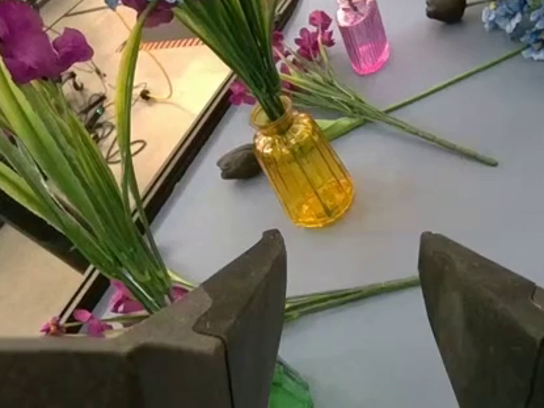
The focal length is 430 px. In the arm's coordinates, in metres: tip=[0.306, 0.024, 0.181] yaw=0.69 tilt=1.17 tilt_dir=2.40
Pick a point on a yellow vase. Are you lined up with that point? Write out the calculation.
Yellow vase: pixel (302, 172)
Spot straight below the gripper: below the image
Error right in the image ≈ -0.065 m
Error up in the image ≈ 0.174 m
Image right, in the arm's axes = (cos(yaw), sin(yaw)) = (cos(0.69), sin(0.69)) = (0.771, 0.637)
Image up, in the arm's axes = (-sin(yaw), cos(yaw)) = (-0.637, 0.771)
Move = error right × image right + error up × image up = -0.065 × (0.771, 0.637) + 0.174 × (-0.637, 0.771) = (-0.161, 0.093) m
Goal = tip + move = (0.306, 0.024) + (-0.161, 0.093) = (0.145, 0.117) m
Length of the move = √((-0.161)² + 0.093²) = 0.186 m
Lined up (within 0.02 m)? 0.186 ≥ 0.02, so no
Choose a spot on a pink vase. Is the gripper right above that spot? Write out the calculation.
Pink vase: pixel (361, 32)
Spot straight below the gripper: below the image
Error right in the image ≈ -0.002 m
Error up in the image ≈ 0.373 m
Image right, in the arm's axes = (cos(yaw), sin(yaw)) = (cos(0.69), sin(0.69)) = (0.771, 0.637)
Image up, in the arm's axes = (-sin(yaw), cos(yaw)) = (-0.637, 0.771)
Move = error right × image right + error up × image up = -0.002 × (0.771, 0.637) + 0.373 × (-0.637, 0.771) = (-0.239, 0.286) m
Goal = tip + move = (0.306, 0.024) + (-0.239, 0.286) = (0.067, 0.310) m
Length of the move = √((-0.239)² + 0.286²) = 0.373 m
Lined up (within 0.02 m)? 0.373 ≥ 0.02, so no
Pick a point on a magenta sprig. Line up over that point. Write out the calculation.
Magenta sprig: pixel (315, 53)
Spot straight below the gripper: below the image
Error right in the image ≈ -0.064 m
Error up in the image ≈ 0.412 m
Image right, in the arm's axes = (cos(yaw), sin(yaw)) = (cos(0.69), sin(0.69)) = (0.771, 0.637)
Image up, in the arm's axes = (-sin(yaw), cos(yaw)) = (-0.637, 0.771)
Move = error right × image right + error up × image up = -0.064 × (0.771, 0.637) + 0.412 × (-0.637, 0.771) = (-0.312, 0.277) m
Goal = tip + move = (0.306, 0.024) + (-0.312, 0.277) = (-0.006, 0.301) m
Length of the move = √((-0.312)² + 0.277²) = 0.417 m
Lined up before the move (within 0.02 m)? 0.417 ≥ 0.02, so no
